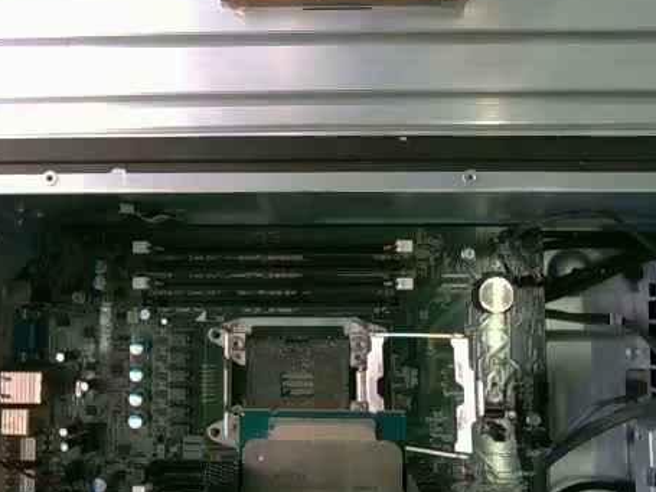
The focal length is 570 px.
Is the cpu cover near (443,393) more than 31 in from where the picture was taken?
No

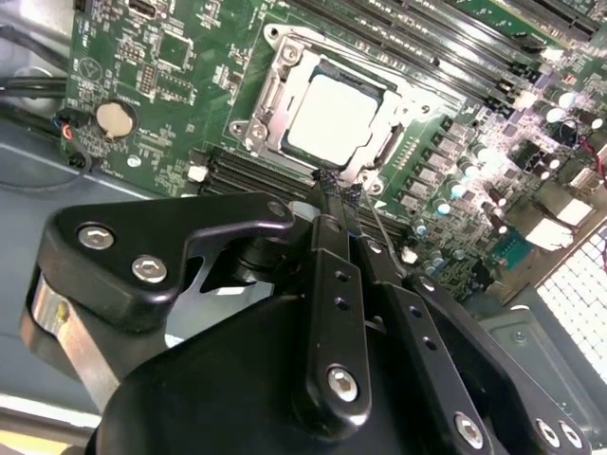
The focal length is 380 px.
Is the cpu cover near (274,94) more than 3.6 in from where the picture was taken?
Yes

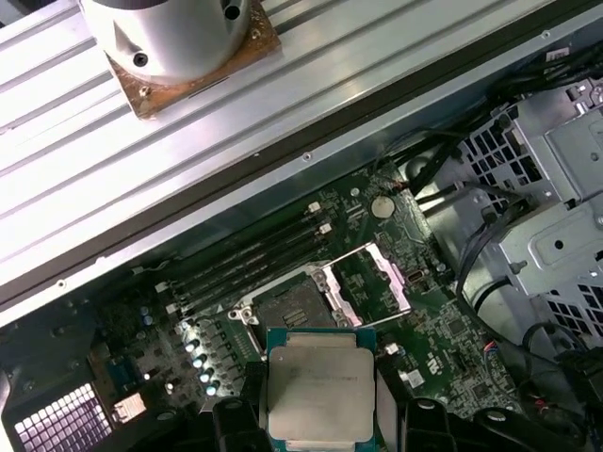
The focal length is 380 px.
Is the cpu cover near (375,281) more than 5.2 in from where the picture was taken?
Yes

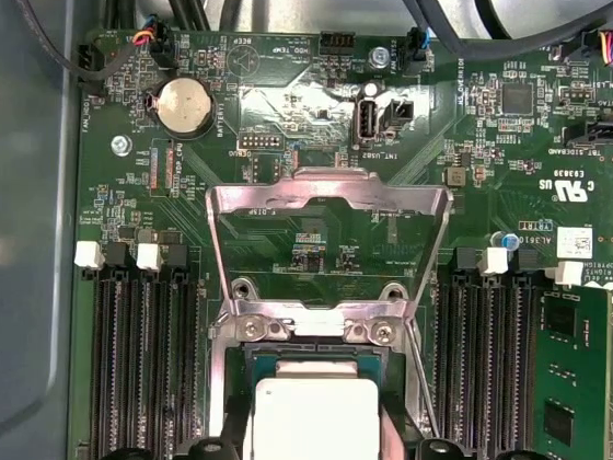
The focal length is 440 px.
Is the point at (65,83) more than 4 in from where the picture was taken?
Yes

